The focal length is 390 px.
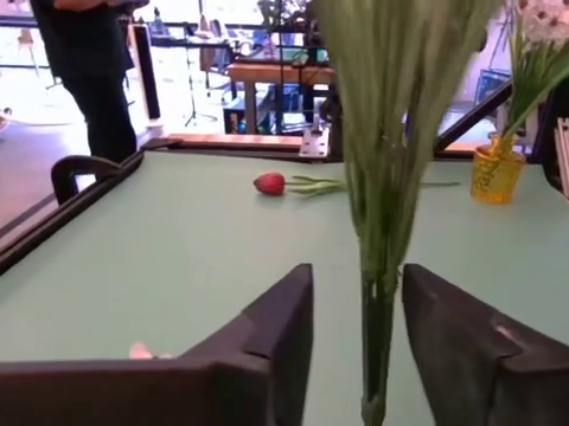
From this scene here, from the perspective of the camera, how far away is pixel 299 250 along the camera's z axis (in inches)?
18.16

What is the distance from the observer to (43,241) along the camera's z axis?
0.48 meters

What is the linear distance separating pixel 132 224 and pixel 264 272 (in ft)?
0.68

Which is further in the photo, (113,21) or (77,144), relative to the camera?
(77,144)

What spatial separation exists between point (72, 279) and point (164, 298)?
0.11 metres

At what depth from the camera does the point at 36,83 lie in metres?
4.47

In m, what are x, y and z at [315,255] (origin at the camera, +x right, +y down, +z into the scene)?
(0.038, 0.050, 0.452)

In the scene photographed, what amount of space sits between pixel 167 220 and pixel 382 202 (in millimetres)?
464

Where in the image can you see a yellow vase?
(493,173)

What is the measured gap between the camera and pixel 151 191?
0.61 m

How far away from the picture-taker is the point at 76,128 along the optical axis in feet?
12.53

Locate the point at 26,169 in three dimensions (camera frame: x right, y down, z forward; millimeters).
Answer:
(-1849, -311, 2948)

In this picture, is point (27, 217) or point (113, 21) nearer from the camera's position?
point (113, 21)

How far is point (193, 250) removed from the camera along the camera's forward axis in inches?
18.38

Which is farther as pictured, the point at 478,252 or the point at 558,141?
the point at 558,141

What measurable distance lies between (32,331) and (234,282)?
18.0cm

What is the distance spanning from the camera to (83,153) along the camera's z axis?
324.0 centimetres

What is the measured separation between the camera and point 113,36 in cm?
189.5
